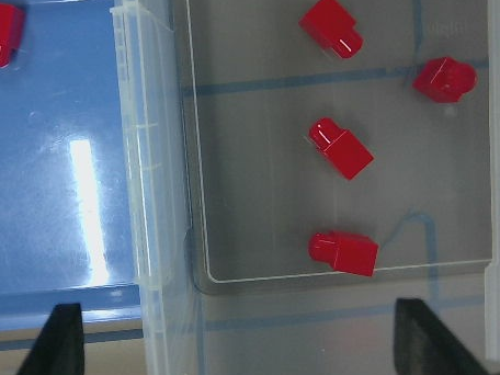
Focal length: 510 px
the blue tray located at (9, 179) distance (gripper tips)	15.5 inches
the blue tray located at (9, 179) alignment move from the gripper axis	left: 7.8 inches, down: 1.2 inches
